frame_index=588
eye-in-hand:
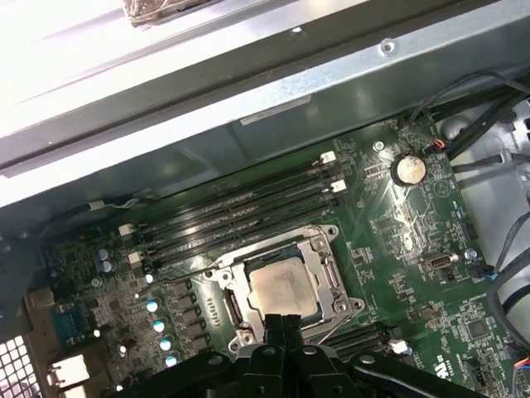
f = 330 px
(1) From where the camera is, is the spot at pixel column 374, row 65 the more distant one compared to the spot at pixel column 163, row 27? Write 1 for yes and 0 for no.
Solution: 0
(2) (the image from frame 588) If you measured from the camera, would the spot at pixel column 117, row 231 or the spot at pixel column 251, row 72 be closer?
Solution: The nearer one is the spot at pixel column 251, row 72.
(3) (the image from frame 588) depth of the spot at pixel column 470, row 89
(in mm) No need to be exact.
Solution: Its depth is about 234 mm.
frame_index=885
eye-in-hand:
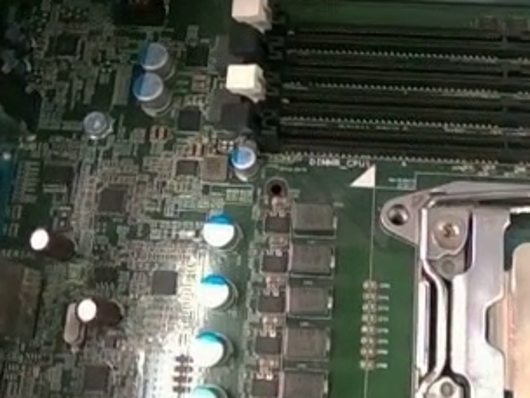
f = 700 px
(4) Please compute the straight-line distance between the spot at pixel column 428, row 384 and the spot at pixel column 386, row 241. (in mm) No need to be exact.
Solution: It comes to 37 mm.
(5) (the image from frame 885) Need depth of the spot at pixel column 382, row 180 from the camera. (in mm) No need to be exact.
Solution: The depth is 179 mm.
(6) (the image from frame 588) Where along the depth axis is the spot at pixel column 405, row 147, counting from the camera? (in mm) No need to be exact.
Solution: Roughly 235 mm from the viewpoint.
